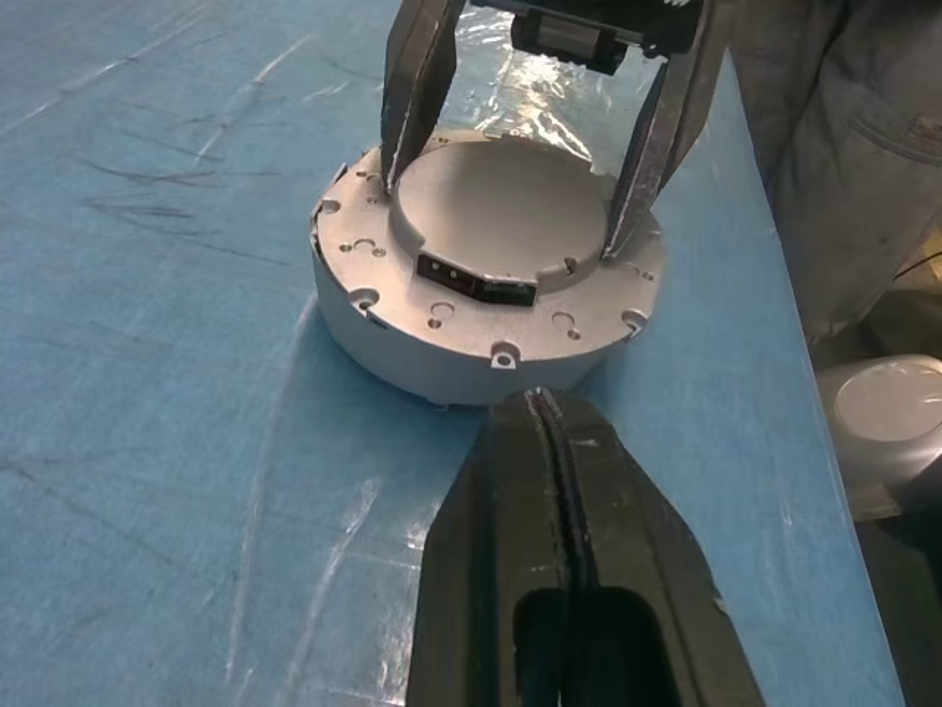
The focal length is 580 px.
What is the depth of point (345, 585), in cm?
12.8
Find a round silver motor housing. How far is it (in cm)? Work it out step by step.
Pixel: (465, 286)
Opposite edges: (315, 268), (661, 268)
Span in pixels = 661 - 315 = 346 px
True span: about 8.9 cm
Depth = focal length * true span / span in pixels = 580 * 8.9 / 346 = 14.9 cm
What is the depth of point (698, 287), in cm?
20.7
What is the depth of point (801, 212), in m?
0.616
